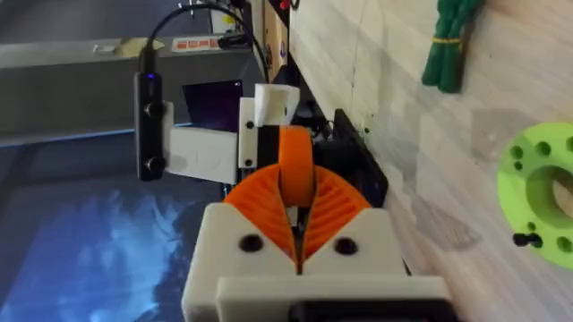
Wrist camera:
[request] Find the distance between the surface at (x=28, y=139) and the surface at (x=61, y=133). Use a full sentence.
[reply] distance from the surface at (x=28, y=139) to the surface at (x=61, y=133) is roughly 0.25 meters
[request] For this image, determine the depth of the surface at (x=28, y=139). Use a full sentence.
[reply] The surface at (x=28, y=139) lies at roughly 2.68 meters from the camera.
[request] What's the camera depth reading for the surface at (x=51, y=80)? Use a full sentence.
[reply] The range from the camera to the surface at (x=51, y=80) is 2.59 meters.
[request] Find the distance between the surface at (x=29, y=82) and the camera. Use a full sentence.
[reply] The surface at (x=29, y=82) has a depth from the camera of 2.55 meters.
[request] how far is it the surface at (x=21, y=105) to the surface at (x=29, y=82)
Use a full sentence.
[reply] The straight-line distance between the surface at (x=21, y=105) and the surface at (x=29, y=82) is 0.20 meters.
[request] i need the depth for the surface at (x=163, y=234)
Use a full sentence.
[reply] From where the picture was taken, the surface at (x=163, y=234) is about 2.04 meters away.
[request] Can you tell me whether the surface at (x=217, y=124) or the surface at (x=61, y=133) is closer to the camera? Use a full sentence.
[reply] The surface at (x=217, y=124) and the surface at (x=61, y=133) differ in depth, and the closer of them is the surface at (x=217, y=124).
[request] From the camera, how far is the surface at (x=21, y=105)? Use a full sentence.
[reply] The camera sees the surface at (x=21, y=105) at a depth of 2.58 meters.
